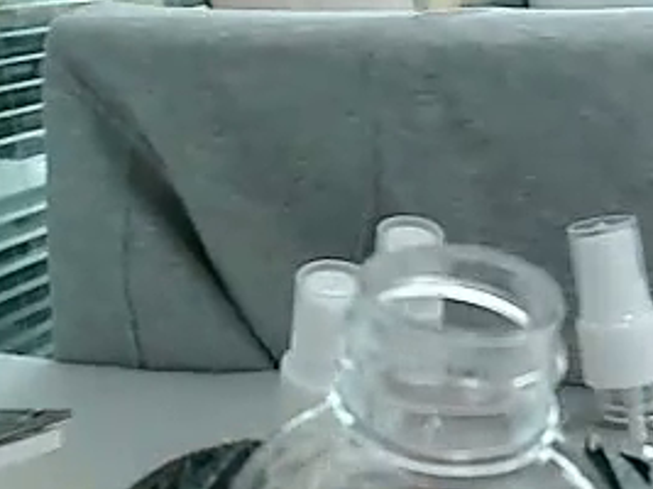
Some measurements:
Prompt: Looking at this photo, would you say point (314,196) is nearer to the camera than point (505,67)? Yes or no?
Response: No.

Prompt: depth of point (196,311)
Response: 63.4 centimetres.

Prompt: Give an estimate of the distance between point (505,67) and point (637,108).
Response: 6.1 centimetres.

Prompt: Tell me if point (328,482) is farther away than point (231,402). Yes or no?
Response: No.

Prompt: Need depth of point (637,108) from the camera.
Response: 45.8 centimetres.

